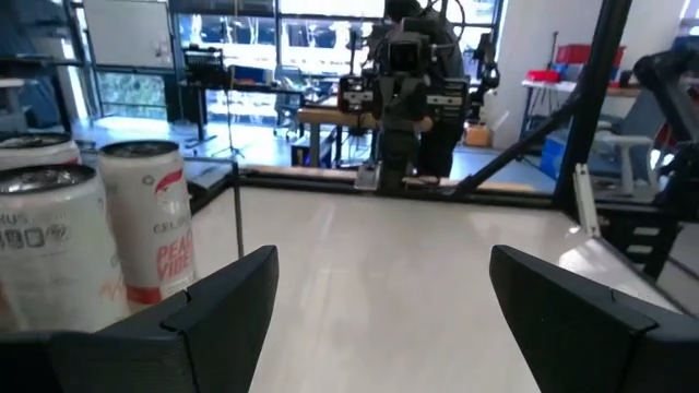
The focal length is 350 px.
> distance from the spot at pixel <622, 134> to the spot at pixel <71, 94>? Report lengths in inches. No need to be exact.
223
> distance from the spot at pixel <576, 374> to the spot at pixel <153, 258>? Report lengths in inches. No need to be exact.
11
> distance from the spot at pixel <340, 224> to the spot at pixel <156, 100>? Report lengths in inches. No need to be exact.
179
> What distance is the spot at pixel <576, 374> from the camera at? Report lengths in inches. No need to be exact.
3
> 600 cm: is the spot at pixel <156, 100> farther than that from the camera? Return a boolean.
False
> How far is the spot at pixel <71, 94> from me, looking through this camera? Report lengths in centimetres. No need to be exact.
390
